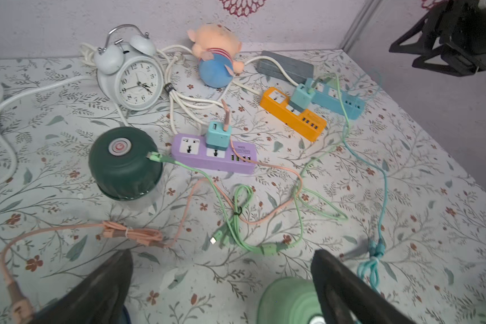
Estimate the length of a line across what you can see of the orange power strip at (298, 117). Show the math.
Real size: about 15.7 cm
Edges: (263, 93), (321, 133)
Size in pixels = sqrt((321 - 263)^2 + (133 - 93)^2) = 70 px
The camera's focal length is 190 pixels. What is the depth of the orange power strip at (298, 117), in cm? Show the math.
Distance from the camera = focal length * real size / size in pixels = 190 * 15.7 / 70 = 42.6 cm
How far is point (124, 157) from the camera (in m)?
0.225
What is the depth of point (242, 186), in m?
0.349
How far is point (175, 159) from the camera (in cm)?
34.2
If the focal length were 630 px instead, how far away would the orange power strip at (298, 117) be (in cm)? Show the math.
Distance from the camera = focal length * real size / size in pixels = 630 * 15.7 / 70 = 141.3 cm
